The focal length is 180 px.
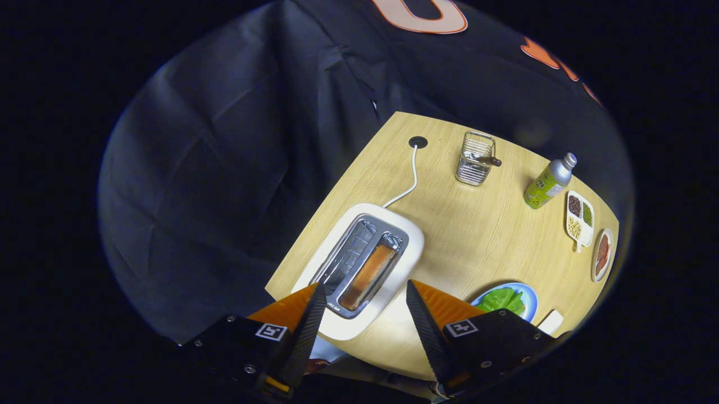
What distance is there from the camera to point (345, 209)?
1.578 feet

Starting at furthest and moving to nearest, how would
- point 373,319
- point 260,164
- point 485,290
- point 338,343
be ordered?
point 260,164
point 338,343
point 485,290
point 373,319

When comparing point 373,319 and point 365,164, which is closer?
point 373,319

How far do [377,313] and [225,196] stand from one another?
592mm

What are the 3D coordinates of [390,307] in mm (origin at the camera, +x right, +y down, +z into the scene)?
(55, 240, 339)

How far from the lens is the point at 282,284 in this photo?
427 millimetres

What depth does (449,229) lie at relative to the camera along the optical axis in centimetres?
37.7

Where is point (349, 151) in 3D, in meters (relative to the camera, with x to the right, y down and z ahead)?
(-0.084, -0.351, 0.928)

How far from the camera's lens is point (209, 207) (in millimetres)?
436

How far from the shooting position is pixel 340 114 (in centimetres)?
76.7

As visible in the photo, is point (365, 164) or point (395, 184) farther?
point (365, 164)

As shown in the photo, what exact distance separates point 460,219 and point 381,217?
0.23 meters

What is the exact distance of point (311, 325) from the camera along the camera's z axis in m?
0.09

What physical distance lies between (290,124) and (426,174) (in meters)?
0.57

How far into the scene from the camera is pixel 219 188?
0.45 meters

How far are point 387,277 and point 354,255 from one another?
5.7 centimetres

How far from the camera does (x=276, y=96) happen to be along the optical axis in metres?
0.50
